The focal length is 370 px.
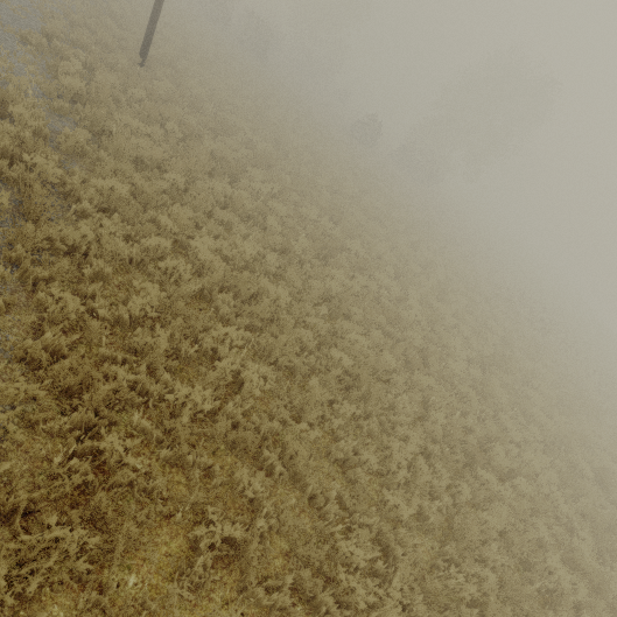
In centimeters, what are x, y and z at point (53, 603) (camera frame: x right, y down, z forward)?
(-237, 276, 337)

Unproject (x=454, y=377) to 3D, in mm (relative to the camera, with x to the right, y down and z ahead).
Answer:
(4437, 2116, 11070)

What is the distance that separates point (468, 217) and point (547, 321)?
22.0 metres

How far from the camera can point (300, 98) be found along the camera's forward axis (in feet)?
113

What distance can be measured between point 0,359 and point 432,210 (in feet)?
105

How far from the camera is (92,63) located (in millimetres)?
12568

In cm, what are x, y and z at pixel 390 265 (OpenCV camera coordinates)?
(333, -169, 1515)

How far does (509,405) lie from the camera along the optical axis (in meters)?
11.3

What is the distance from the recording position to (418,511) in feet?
21.5

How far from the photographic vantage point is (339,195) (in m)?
18.1

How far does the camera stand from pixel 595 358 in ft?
82.1

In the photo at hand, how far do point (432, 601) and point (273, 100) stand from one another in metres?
26.3

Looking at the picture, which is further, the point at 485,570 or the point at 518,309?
the point at 518,309

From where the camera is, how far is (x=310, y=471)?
551 centimetres

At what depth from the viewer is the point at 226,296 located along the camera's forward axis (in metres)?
7.60

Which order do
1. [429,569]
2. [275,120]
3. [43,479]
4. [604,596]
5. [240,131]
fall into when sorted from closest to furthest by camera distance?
[43,479] < [429,569] < [604,596] < [240,131] < [275,120]

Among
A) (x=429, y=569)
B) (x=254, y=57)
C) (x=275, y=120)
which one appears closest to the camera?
(x=429, y=569)

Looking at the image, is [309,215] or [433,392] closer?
[433,392]

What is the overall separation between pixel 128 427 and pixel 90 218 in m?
4.04

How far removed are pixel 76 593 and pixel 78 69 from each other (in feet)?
42.1

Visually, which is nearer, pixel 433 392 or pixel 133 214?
pixel 133 214
